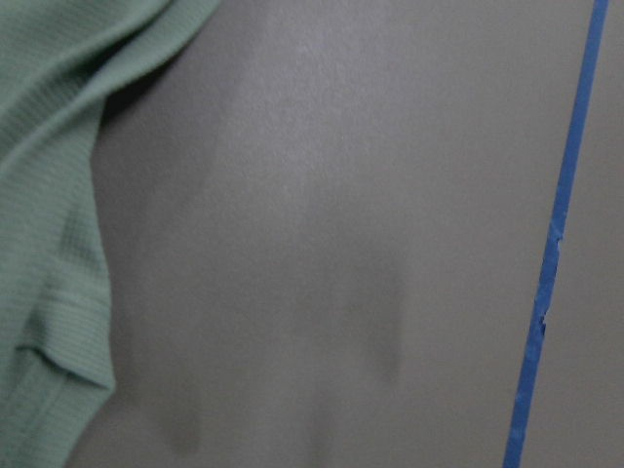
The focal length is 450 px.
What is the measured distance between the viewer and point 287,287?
181 millimetres

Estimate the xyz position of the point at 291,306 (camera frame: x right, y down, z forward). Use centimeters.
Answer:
(-0.9, 3.0, 18.1)

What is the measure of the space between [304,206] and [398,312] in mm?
63

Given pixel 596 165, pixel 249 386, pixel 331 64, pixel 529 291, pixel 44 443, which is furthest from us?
pixel 596 165

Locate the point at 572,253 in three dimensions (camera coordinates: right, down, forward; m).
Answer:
(0.138, 0.011, 0.239)

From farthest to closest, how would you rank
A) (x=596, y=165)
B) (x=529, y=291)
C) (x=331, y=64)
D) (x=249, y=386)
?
(x=596, y=165) > (x=529, y=291) > (x=331, y=64) > (x=249, y=386)

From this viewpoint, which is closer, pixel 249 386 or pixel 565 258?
pixel 249 386

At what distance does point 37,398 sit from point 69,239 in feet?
0.170

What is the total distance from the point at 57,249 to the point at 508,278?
7.72 inches

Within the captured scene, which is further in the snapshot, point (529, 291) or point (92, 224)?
point (529, 291)

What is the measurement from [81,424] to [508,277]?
0.192 m

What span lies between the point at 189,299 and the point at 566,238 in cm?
19.5

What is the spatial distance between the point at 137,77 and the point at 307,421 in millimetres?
147

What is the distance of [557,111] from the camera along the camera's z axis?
0.799 ft

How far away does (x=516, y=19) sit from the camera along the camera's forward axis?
23.8 centimetres

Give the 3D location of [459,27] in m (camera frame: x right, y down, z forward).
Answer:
(0.073, -0.102, 0.223)

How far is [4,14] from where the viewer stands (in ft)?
0.493

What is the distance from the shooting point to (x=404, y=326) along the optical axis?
199mm

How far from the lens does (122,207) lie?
16.0cm

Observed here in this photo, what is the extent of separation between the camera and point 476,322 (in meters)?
0.213

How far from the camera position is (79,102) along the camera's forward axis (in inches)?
6.11

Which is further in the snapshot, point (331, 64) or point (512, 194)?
point (512, 194)

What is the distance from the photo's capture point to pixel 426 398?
0.656 ft
